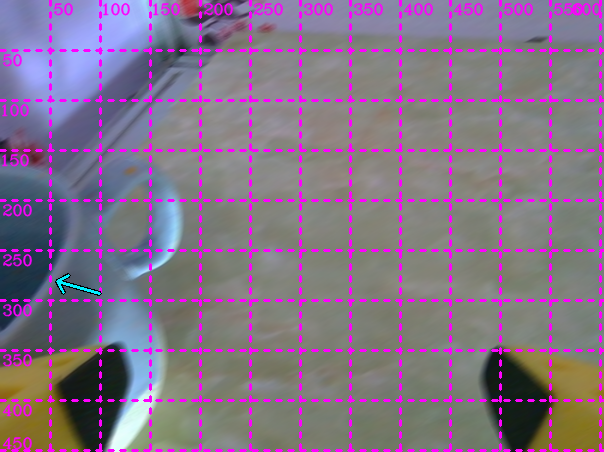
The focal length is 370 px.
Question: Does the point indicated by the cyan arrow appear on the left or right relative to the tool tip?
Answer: Left

